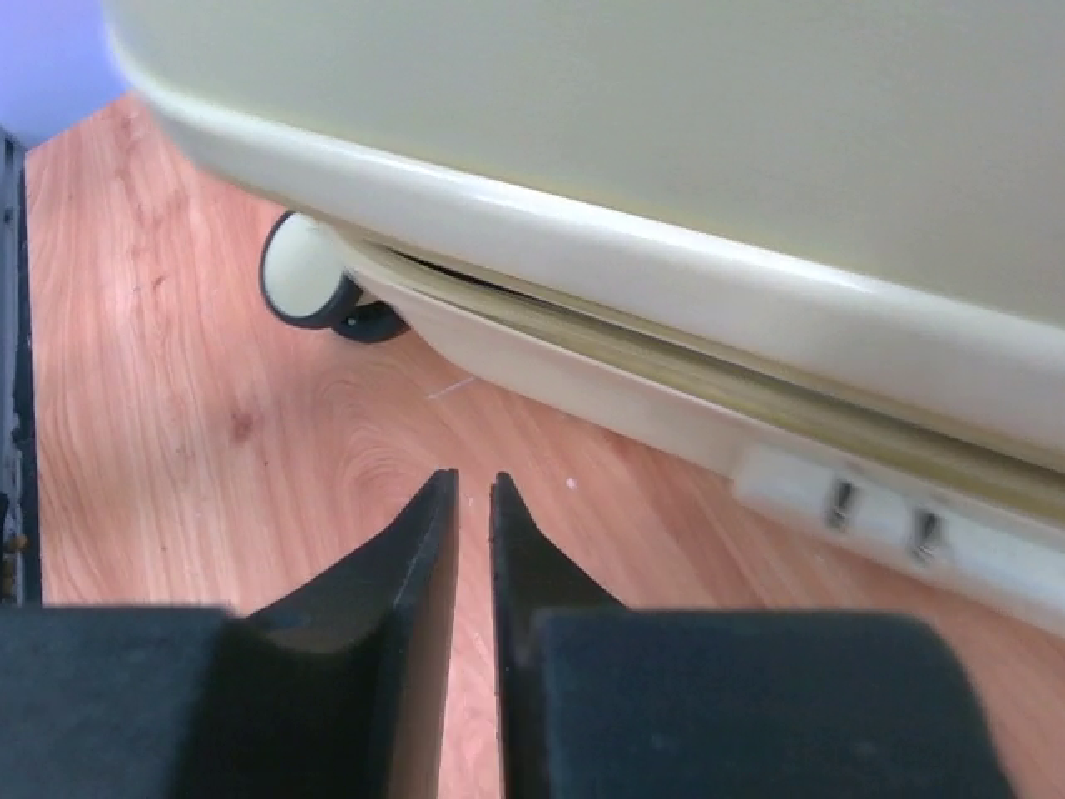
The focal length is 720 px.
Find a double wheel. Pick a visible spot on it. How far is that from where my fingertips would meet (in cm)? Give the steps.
Where the fingertips would meet: at (470, 490), depth ≈ 14.9 cm
Double wheel: at (317, 300), depth ≈ 29.1 cm
Ahead = object depth − fingertip depth = 29.1 − 14.9 = 14.2 cm
Right of the fingertips ≈ -6.8 cm
Down from the fingertips ≈ -5.8 cm
Straight-line distance = √(ahead² + right² + down²) = √(14.2² + (-6.8)² + (-5.8)²) = 16.8 cm
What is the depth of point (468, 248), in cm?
12.8
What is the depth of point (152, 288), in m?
0.407
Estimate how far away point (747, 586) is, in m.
0.232
